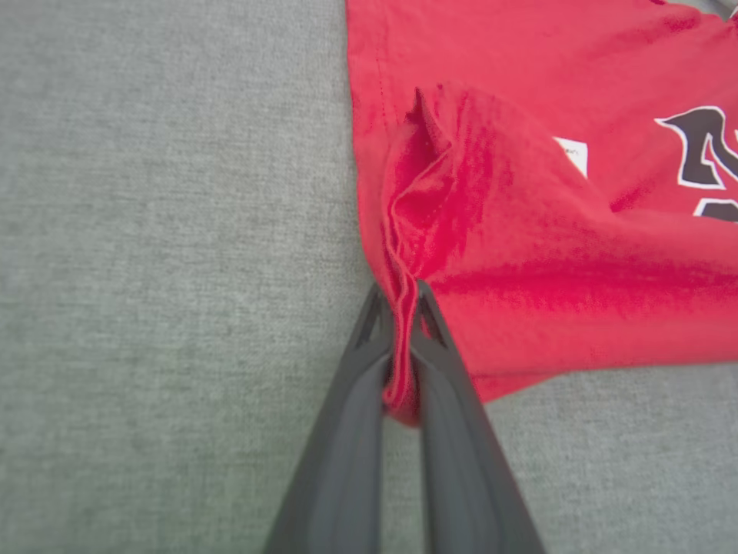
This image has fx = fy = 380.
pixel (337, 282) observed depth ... 11.4 cm
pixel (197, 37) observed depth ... 14.4 cm
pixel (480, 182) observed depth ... 11.4 cm
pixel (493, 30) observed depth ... 16.5 cm
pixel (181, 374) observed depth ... 10.3 cm
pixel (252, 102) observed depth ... 13.4 cm
